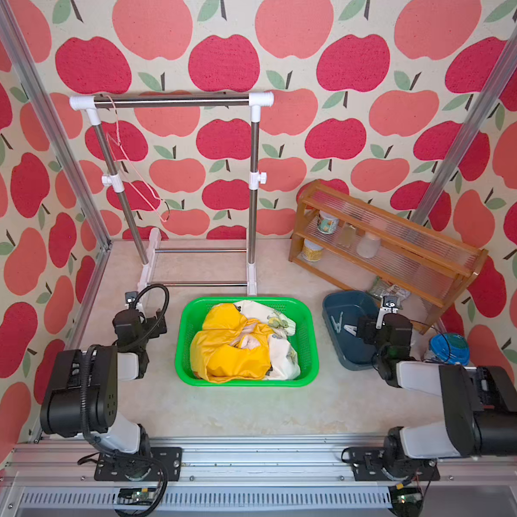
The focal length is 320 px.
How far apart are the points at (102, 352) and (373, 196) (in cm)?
101.3
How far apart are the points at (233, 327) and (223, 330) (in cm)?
3.7
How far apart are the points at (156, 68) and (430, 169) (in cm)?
89.3
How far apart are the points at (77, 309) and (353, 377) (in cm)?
91.5
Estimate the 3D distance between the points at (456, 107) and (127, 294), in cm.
104.6
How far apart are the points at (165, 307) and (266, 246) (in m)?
0.574
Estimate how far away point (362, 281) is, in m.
1.103
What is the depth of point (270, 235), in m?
1.240
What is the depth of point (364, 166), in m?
1.029
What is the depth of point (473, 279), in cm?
74.7
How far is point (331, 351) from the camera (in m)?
0.947
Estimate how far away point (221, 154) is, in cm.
100.9
